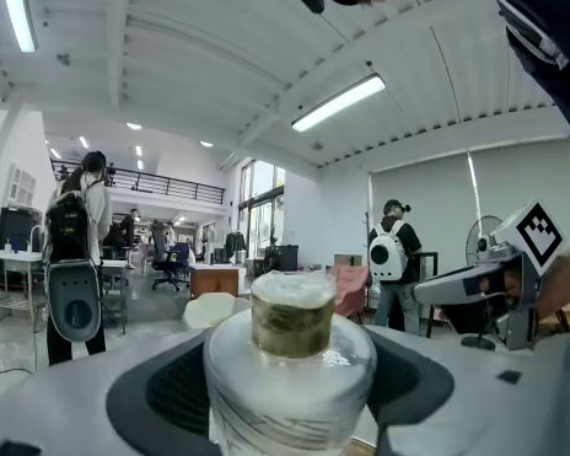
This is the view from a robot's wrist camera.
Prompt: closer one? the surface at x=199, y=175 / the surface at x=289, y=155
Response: The surface at x=289, y=155, it seems.

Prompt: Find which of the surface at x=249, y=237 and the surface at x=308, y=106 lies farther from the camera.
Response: The surface at x=249, y=237 is deeper.

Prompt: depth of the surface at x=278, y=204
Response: Roughly 5.47 m.

